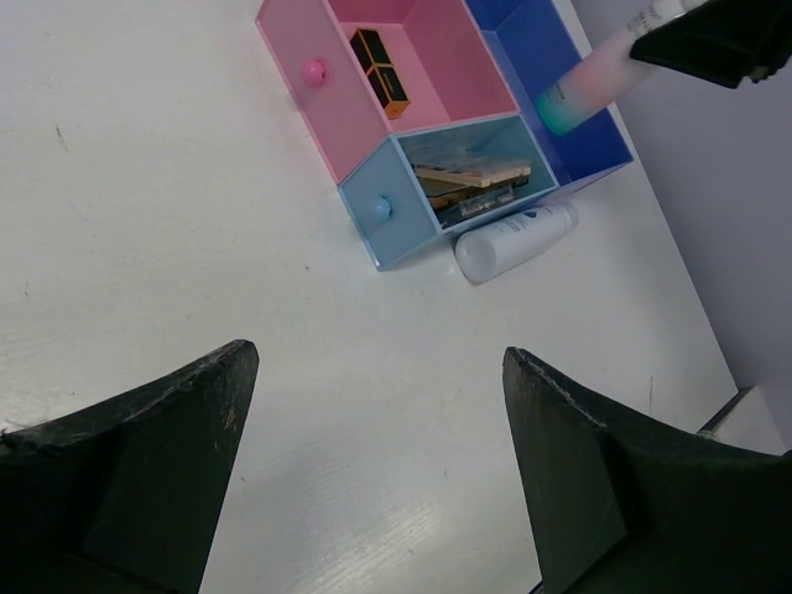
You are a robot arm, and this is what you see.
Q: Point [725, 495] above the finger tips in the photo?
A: No.
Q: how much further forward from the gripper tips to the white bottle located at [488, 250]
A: Roughly 206 millimetres.
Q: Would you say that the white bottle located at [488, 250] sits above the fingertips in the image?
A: Yes.
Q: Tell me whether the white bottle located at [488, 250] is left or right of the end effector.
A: Right.
